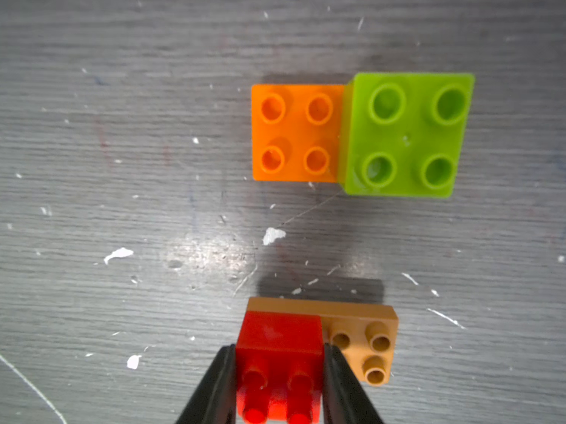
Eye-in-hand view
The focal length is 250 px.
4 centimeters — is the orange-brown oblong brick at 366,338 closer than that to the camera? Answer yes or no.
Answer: No.
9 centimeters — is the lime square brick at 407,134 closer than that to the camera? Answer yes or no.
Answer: Yes.
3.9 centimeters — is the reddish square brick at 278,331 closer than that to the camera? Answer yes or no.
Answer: No.
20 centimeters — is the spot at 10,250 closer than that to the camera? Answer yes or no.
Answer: Yes.
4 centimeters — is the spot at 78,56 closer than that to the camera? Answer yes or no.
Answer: No.
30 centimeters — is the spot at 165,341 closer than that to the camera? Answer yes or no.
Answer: Yes.
